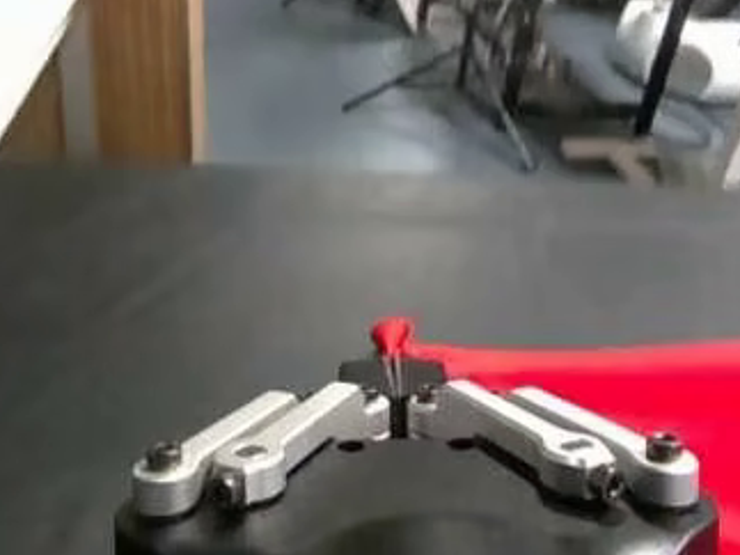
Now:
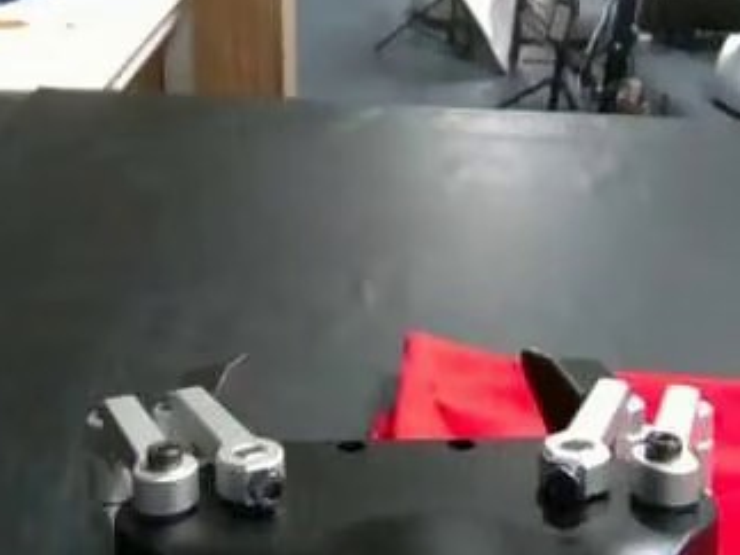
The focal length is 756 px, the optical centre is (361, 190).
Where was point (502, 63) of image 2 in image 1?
[411, 24]
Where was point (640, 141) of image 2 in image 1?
[566, 212]
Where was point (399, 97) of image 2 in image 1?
[308, 61]
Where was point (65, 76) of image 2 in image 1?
out of view
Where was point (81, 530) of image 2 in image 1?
out of view
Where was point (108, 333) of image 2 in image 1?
[7, 534]
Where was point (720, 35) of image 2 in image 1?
out of view
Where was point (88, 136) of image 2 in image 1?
out of view
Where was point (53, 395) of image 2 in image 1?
out of view
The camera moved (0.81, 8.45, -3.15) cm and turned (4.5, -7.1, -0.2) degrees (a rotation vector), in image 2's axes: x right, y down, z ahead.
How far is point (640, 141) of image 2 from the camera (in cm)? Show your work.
Match in image 1: (566, 212)
Lens distortion: small
With the camera's turn undone = (566, 212) rotated by (-4.5, 7.1, 0.2) degrees = (672, 275)
Disparity in y = 275 - 141 = 134 px
Pixels from centre = 275 - 190 = 85 px
Depth = (focal length × move down - pixels from centre × move ahead) / disparity = (756 × 8.45 - 85 × (-3.15)) / 134 = (6388.2 - (-267.75)) / 134 = 6655.95 / 134 = 49.7 cm
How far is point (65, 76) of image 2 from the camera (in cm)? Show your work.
Match in image 1: out of view, so can't triangulate
Estimated depth ≈ 58.7 cm
